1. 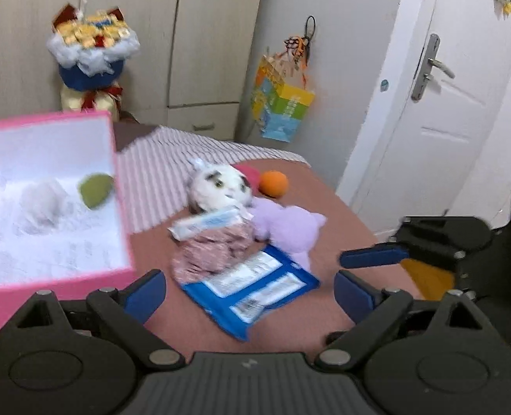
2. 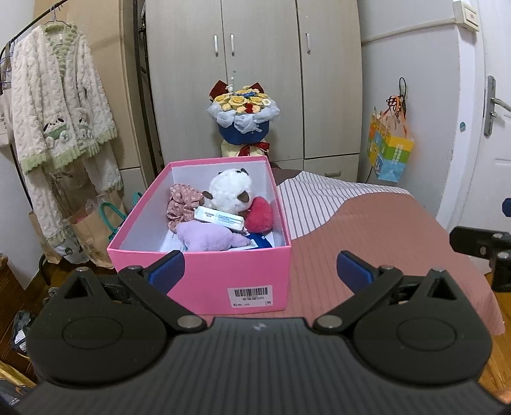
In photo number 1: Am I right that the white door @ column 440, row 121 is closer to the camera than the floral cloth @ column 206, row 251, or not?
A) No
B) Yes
A) No
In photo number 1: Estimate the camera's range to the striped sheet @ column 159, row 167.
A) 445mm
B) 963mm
A) 445mm
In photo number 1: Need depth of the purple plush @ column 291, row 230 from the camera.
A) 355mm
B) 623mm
A) 355mm
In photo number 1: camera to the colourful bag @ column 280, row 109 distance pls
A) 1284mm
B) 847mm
B) 847mm
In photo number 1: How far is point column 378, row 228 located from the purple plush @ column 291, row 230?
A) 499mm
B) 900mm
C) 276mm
B) 900mm
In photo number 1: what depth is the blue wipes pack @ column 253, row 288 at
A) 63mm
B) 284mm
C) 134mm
B) 284mm
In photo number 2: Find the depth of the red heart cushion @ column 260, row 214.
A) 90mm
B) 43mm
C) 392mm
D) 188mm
C) 392mm
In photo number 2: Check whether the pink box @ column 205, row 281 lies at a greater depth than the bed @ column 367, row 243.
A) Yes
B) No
B) No
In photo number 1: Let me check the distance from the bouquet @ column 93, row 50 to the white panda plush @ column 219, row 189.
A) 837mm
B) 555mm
B) 555mm
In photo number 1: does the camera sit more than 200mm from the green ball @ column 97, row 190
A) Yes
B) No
A) Yes
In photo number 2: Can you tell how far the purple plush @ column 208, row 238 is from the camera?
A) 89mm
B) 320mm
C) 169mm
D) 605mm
B) 320mm
